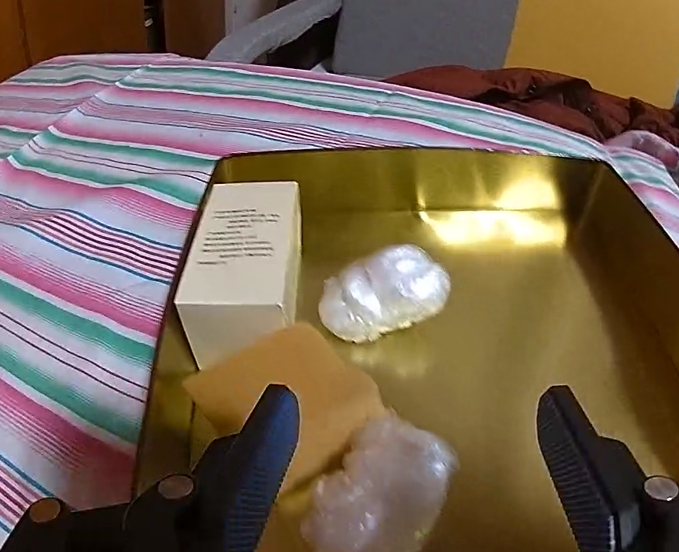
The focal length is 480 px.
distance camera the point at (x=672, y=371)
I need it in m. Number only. 0.227
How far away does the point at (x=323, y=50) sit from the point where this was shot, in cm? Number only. 104.6
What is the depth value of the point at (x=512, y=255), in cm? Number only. 30.3
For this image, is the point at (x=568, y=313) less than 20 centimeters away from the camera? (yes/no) No.
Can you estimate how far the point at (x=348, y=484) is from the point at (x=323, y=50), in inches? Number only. 42.4
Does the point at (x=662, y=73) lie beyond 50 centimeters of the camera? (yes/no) Yes.
